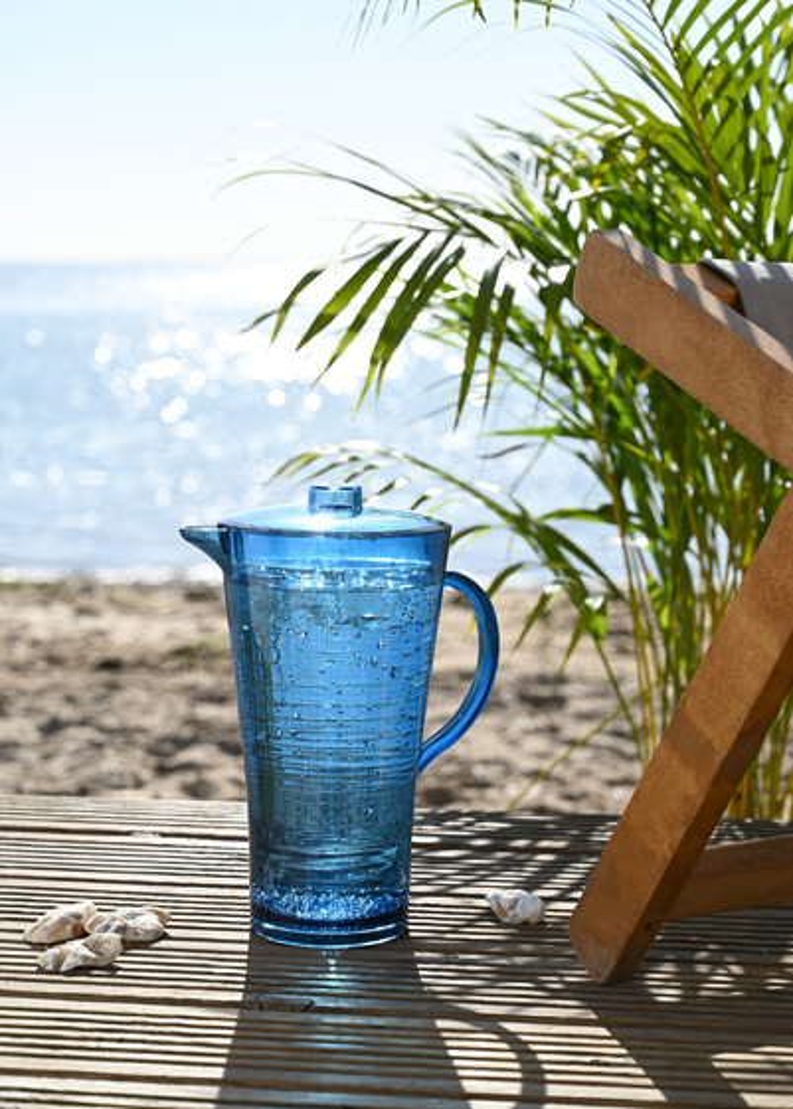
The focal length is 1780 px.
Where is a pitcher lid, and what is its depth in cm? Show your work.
Location: (333, 516)
Opposite edges: (220, 520), (447, 524)
Size in pixels = sqrt((447 - 220)**2 + (524 - 520)**2) = 227 px
Physical size ~ 13.0 cm
Depth = focal length * physical size / size in pixels = 1780 * 13.0 / 227 = 101.9 cm
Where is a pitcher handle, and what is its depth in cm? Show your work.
Location: (479, 675)
Opposite edges: (420, 771), (483, 590)
Size in pixels = sqrt((483 - 420)**2 + (771 - 590)**2) = 192 px
Physical size ~ 11.5 cm
Depth = focal length * physical size / size in pixels = 1780 * 11.5 / 192 = 106.6 cm
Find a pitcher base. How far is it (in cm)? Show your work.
Location: (325, 922)
Opposite edges: (252, 918), (406, 922)
Size in pixels = sqrt((406 - 252)**2 + (922 - 918)**2) = 154 px
Physical size ~ 9.1 cm
Depth = focal length * physical size / size in pixels = 1780 * 9.1 / 154 = 105.2 cm
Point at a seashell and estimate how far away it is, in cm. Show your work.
Location: (82, 953)
Opposite edges: (38, 961), (123, 945)
Size in pixels = sqrt((123 - 38)**2 + (961 - 945)**2) = 86 px
Physical size ~ 5.0 cm
Depth = focal length * physical size / size in pixels = 1780 * 5.0 / 86 = 103.5 cm
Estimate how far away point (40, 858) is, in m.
1.201
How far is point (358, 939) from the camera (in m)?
1.052
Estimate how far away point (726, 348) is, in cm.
96.0
